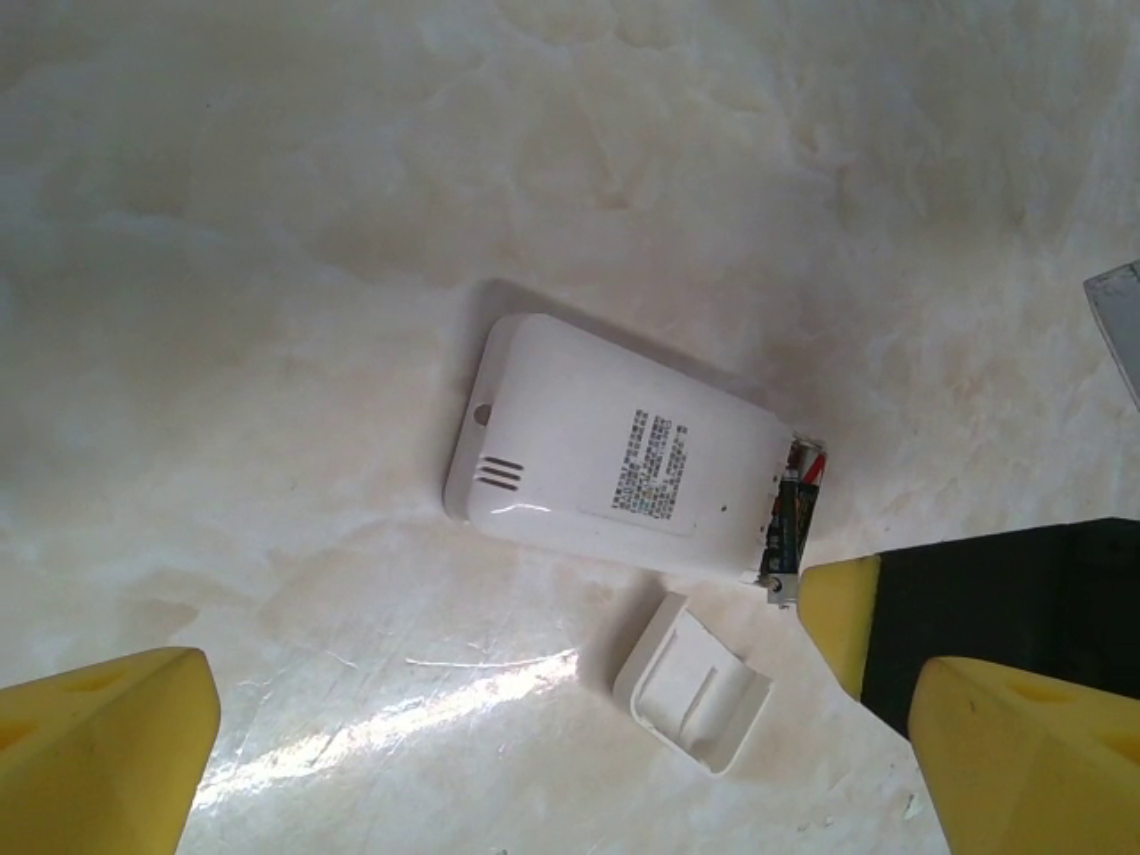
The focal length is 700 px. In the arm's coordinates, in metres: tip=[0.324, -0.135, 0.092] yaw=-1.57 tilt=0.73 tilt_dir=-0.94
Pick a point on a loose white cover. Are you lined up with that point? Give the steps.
Loose white cover: pixel (699, 681)
Spot straight below the gripper: (359, 569)
Error right in the picture ≈ 0.108 m
Error up in the picture ≈ -0.050 m
Picture right, in the arm's axes = (cos(yaw), sin(yaw)) = (cos(-1.57), sin(-1.57)) = (0.001, -1.000)
Picture up, in the arm's axes = (-sin(yaw), cos(yaw)) = (1.000, 0.001)
Move = error right · picture right + error up · picture up = 0.108 · (0.001, -1.000) + (-0.050) · (1.000, 0.001) = (-0.050, -0.108) m
Goal = tip + move = (0.324, -0.135) + (-0.050, -0.108) = (0.274, -0.243) m
Distance to move = √((-0.050)² + (-0.108)²) = 0.119 m
Lined up (within 0.02 m)? 0.119 ≥ 0.02, so no
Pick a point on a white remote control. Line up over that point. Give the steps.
White remote control: pixel (606, 453)
Spot straight below the gripper: (359, 569)
Error right in the picture ≈ 0.055 m
Error up in the picture ≈ 0.026 m
Picture right, in the arm's axes = (cos(yaw), sin(yaw)) = (cos(-1.57), sin(-1.57)) = (0.001, -1.000)
Picture up, in the arm's axes = (-sin(yaw), cos(yaw)) = (1.000, 0.001)
Move = error right · picture right + error up · picture up = 0.055 · (0.001, -1.000) + 0.026 · (1.000, 0.001) = (0.026, -0.055) m
Goal = tip + move = (0.324, -0.135) + (0.026, -0.055) = (0.350, -0.190) m
Distance to move = √(0.026² + (-0.055)²) = 0.061 m
Lined up before the move (within 0.02 m)? 0.061 ≥ 0.02, so no
